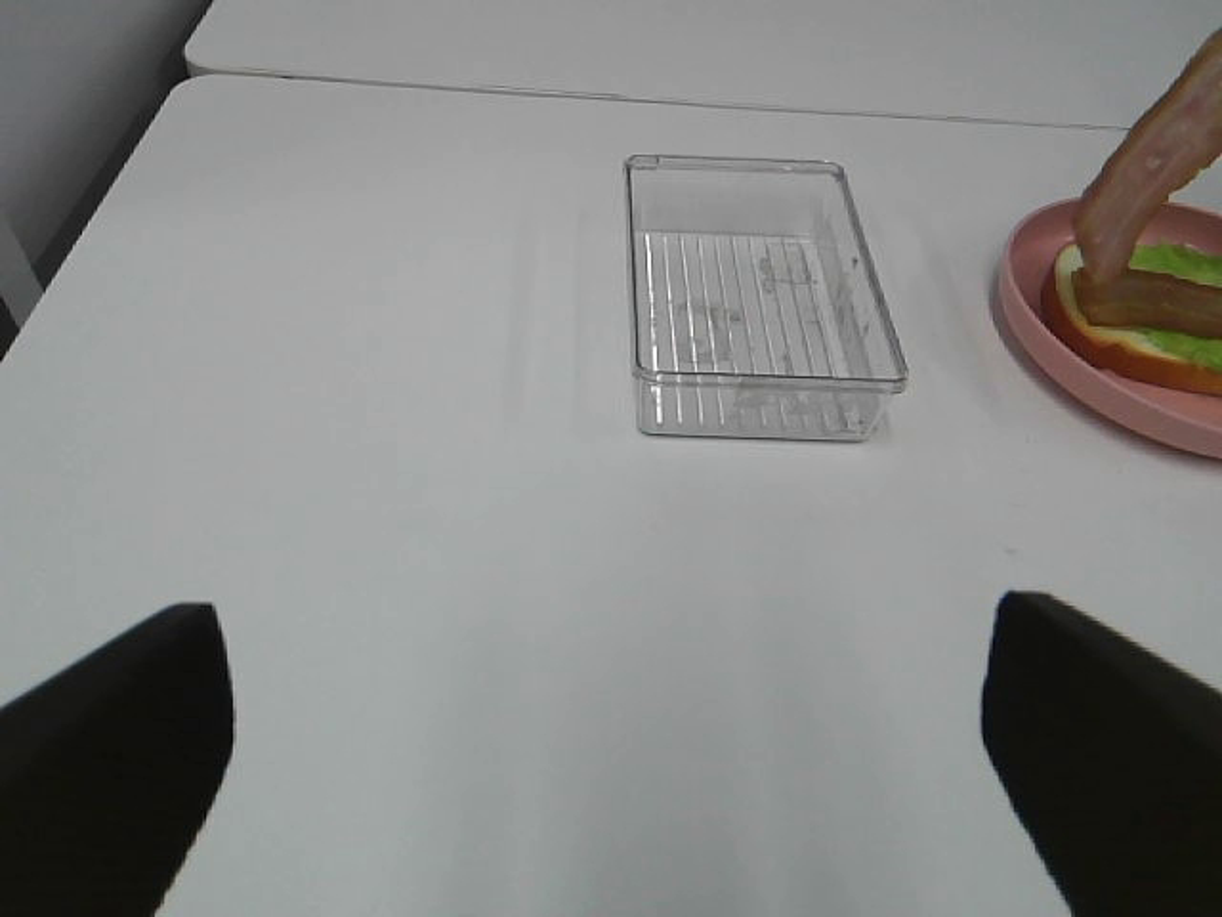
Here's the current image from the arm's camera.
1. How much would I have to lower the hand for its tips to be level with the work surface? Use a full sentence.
The fingertips are 10 inches off the work surface.
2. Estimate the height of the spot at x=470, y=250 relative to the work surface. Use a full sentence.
Measured up from the work surface, the spot at x=470, y=250 is at 0 inches.
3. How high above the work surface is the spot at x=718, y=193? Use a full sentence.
Relative to the work surface, the height of the spot at x=718, y=193 is 1 inch.
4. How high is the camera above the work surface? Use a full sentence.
The camera is 14 inches above the work surface.
